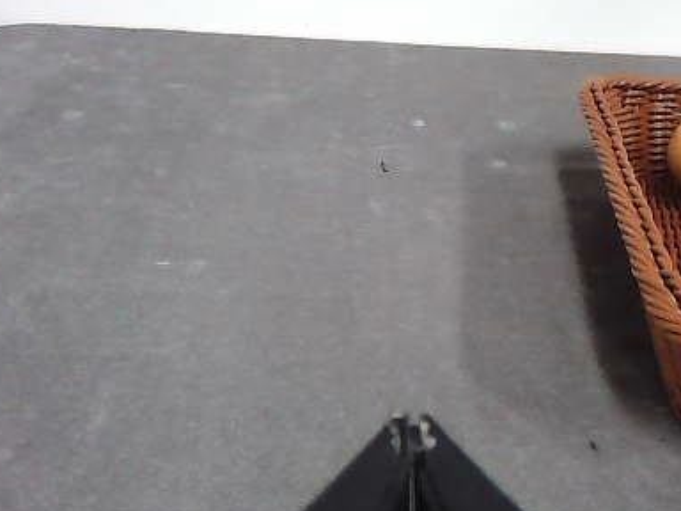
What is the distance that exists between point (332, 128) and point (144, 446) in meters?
0.319

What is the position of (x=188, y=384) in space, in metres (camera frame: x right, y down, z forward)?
(-0.060, 0.052, 0.328)

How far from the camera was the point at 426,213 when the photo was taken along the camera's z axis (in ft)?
1.517

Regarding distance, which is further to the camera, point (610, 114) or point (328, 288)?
point (610, 114)

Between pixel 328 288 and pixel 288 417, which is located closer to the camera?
pixel 288 417

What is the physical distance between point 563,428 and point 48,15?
0.625 m

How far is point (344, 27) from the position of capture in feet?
2.456

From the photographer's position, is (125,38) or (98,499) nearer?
(98,499)

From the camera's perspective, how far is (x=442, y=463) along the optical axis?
0.109 metres

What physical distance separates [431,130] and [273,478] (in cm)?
34.3

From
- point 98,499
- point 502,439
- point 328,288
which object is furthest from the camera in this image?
point 328,288

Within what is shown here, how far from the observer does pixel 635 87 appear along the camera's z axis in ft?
1.570

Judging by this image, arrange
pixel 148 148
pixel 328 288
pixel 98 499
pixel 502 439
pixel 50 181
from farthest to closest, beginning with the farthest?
1. pixel 148 148
2. pixel 50 181
3. pixel 328 288
4. pixel 502 439
5. pixel 98 499

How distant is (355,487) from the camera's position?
4.03 inches

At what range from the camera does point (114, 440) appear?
0.987ft

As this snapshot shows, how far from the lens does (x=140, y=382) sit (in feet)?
1.078

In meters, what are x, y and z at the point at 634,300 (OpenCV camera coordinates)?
(0.145, 0.022, 0.387)

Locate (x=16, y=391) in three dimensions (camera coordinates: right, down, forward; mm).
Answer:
(-124, 53, 323)

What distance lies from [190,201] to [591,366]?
0.241 meters

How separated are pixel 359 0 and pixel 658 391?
0.512 meters

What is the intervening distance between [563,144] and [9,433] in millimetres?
401

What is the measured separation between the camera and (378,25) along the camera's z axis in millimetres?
747

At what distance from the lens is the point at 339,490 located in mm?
102
